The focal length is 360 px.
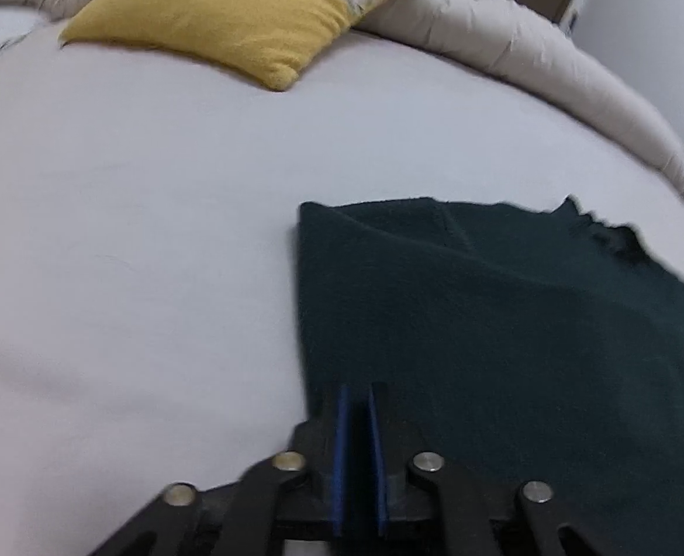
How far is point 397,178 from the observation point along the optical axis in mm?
232

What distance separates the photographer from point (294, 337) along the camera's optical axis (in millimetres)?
142

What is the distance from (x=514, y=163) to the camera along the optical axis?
306 millimetres

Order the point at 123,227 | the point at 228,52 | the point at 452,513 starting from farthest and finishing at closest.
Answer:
the point at 228,52
the point at 123,227
the point at 452,513

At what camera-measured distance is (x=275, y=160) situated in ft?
0.70

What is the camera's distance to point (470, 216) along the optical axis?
21.3 cm

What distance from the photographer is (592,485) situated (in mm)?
110

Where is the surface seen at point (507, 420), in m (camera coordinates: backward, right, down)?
(-0.128, 0.069, 0.059)

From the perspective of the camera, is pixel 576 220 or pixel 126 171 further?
pixel 576 220

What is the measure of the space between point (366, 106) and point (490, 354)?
0.25 m

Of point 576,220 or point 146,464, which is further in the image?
point 576,220

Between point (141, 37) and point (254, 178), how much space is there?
1.023 feet

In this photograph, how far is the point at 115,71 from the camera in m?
0.26

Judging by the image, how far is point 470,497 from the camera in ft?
0.20

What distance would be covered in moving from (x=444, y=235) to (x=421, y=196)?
0.04 metres

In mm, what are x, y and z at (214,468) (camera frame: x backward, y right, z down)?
(-102, -44, 64)

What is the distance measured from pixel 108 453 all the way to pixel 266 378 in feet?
0.22
